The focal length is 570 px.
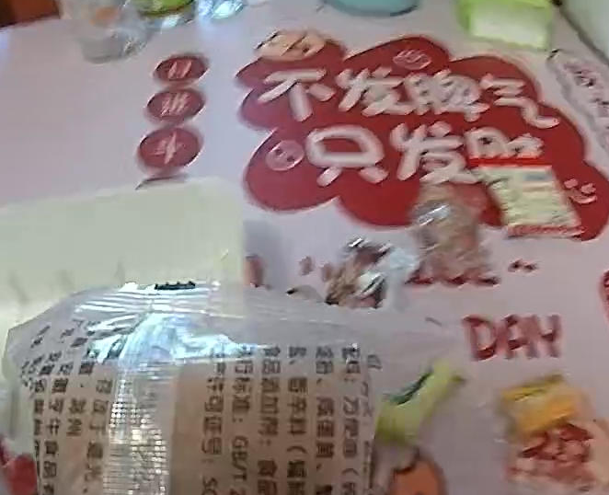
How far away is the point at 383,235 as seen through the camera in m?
0.393

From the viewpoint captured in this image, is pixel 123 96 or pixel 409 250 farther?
pixel 123 96

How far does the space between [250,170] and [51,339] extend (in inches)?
13.28

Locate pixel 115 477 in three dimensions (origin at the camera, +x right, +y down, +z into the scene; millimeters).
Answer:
(-34, 42, 93)

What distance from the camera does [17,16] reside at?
0.667 metres

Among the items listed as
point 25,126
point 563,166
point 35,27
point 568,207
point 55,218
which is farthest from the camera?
point 35,27

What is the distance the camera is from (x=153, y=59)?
0.567m

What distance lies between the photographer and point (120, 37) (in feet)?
1.880

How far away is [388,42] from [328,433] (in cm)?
55.4

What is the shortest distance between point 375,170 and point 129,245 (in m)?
0.205

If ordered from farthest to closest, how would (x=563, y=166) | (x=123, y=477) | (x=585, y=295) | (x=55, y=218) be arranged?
(x=563, y=166)
(x=585, y=295)
(x=55, y=218)
(x=123, y=477)

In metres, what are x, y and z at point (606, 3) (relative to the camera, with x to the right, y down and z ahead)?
(0.352, -0.291, 0.535)

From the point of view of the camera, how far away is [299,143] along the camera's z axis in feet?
1.512

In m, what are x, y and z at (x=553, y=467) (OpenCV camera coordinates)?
(0.148, 0.117, 0.284)

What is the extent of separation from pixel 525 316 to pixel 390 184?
14.3 cm

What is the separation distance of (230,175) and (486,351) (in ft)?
0.755

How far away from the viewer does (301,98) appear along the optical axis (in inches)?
19.89

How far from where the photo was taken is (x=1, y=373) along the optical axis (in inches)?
12.39

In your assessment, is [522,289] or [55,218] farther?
[522,289]

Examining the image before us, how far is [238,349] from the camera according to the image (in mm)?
106

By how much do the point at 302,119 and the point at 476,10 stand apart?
0.885 feet

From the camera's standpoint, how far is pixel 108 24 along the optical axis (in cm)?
57.2

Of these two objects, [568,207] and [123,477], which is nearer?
[123,477]
